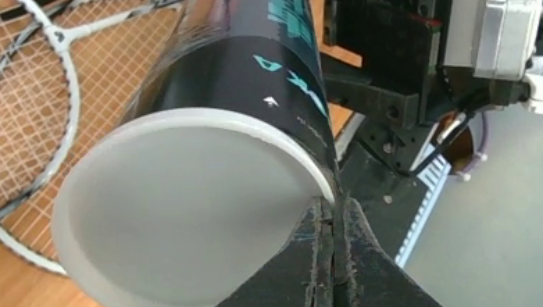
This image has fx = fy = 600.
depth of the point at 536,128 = 77.8 centimetres
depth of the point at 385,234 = 58.6 centimetres
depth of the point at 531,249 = 69.7 centimetres
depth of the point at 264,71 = 15.7 centimetres
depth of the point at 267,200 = 14.0 centimetres
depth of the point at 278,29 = 19.5 centimetres
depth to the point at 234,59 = 16.0 centimetres
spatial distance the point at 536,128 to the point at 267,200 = 73.4 centimetres
